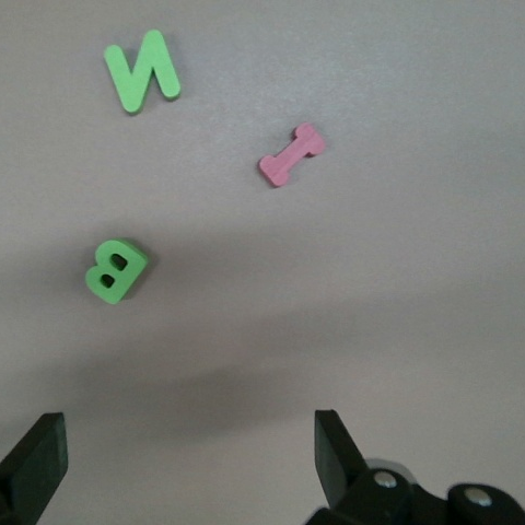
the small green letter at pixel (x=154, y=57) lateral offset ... left by 1.9 cm
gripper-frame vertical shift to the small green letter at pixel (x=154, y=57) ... up by 15.3 cm
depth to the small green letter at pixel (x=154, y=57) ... 20.0 cm
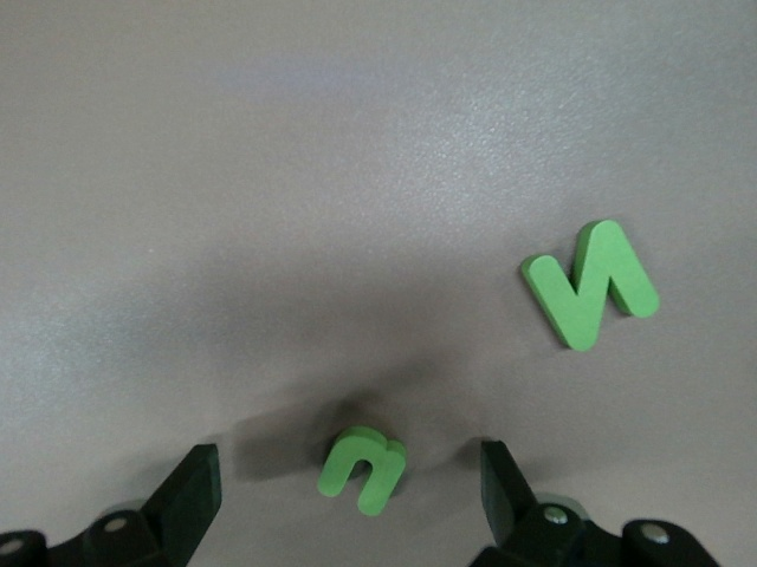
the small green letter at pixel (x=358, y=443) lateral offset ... right by 0.4 cm
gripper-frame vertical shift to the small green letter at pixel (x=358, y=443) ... up by 1.2 cm
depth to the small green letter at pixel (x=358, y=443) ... 14.5 cm
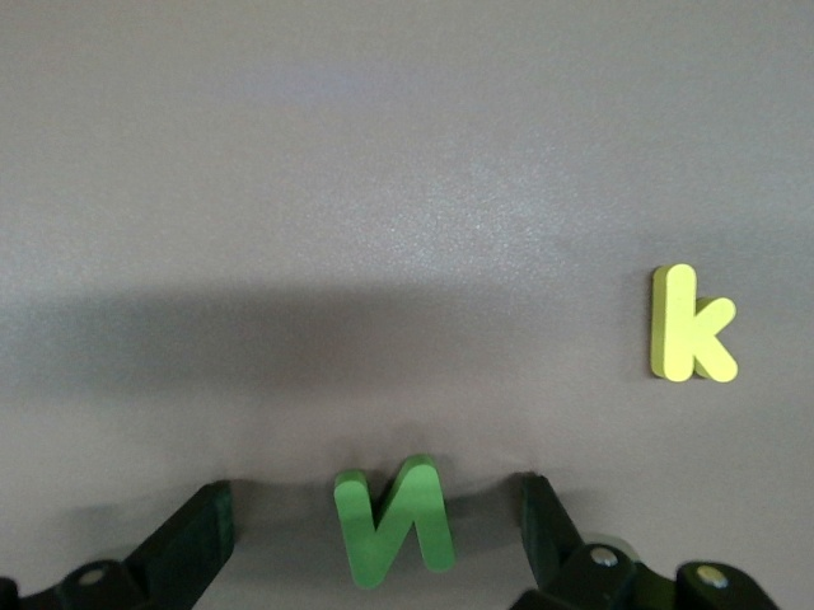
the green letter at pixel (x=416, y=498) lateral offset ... right by 1.3 cm
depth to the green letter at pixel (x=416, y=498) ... 13.6 cm
